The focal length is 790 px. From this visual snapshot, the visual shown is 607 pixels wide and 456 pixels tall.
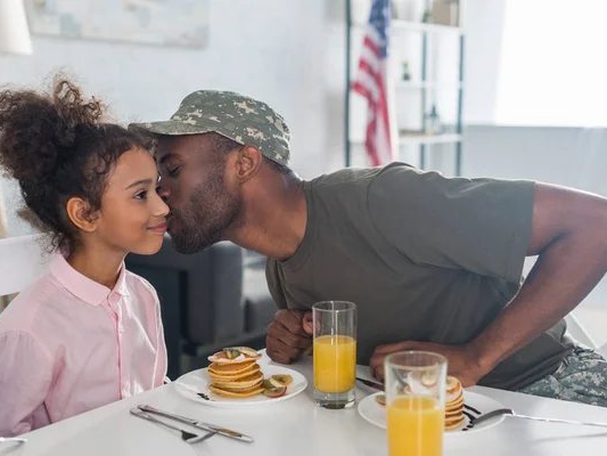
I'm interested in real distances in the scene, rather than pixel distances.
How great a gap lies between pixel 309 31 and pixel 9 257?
3287mm

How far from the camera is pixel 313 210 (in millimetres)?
1561

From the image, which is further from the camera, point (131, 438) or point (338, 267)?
point (338, 267)

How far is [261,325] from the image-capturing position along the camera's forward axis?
3.40 meters

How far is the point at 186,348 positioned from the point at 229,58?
185cm

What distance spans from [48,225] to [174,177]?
270mm

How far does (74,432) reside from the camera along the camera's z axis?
1150mm

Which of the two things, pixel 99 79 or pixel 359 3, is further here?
pixel 359 3

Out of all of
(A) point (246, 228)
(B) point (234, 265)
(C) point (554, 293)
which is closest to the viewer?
(C) point (554, 293)

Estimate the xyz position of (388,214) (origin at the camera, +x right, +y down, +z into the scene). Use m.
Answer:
(0.16, -0.02, 1.46)

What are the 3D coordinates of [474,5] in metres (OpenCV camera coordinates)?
(1.31, -1.71, 6.03)

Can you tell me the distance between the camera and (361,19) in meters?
5.26

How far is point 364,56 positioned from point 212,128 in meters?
3.59

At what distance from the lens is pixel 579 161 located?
5.63 m

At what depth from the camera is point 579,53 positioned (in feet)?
18.3

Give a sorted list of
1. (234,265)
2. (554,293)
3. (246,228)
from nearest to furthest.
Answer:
(554,293) → (246,228) → (234,265)

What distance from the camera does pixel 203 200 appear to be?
159 cm

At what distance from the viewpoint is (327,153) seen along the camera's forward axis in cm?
523

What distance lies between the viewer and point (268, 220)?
1.60 metres

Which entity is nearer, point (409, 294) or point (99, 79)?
point (409, 294)

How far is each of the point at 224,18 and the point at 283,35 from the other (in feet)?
1.76

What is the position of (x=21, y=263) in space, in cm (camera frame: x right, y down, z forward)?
(-75, 9, 209)

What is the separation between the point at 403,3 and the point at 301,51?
102cm
